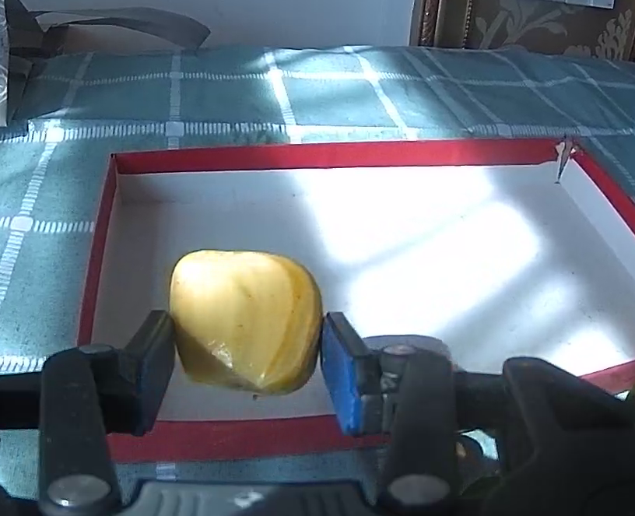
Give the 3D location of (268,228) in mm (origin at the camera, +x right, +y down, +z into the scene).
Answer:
(-27, -17, 326)

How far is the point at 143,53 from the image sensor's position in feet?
1.703

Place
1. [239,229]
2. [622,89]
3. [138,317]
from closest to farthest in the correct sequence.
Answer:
1. [138,317]
2. [239,229]
3. [622,89]

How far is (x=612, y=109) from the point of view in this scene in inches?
20.57

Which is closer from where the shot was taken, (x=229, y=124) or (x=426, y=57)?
(x=229, y=124)

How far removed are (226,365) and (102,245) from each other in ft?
0.539

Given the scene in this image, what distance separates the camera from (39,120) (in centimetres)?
38.6

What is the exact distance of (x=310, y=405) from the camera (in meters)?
0.242

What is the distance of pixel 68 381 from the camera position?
0.087 metres

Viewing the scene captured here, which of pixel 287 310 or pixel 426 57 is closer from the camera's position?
pixel 287 310

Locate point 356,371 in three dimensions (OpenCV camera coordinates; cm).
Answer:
(0.7, 2.1, 10.8)

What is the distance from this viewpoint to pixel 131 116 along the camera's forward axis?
420 millimetres

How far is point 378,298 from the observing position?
296mm

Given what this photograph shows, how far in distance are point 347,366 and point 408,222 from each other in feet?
0.783

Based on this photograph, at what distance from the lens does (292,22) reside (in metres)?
0.683

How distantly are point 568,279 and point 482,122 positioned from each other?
19.2 cm

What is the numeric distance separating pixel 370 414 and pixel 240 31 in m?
0.658
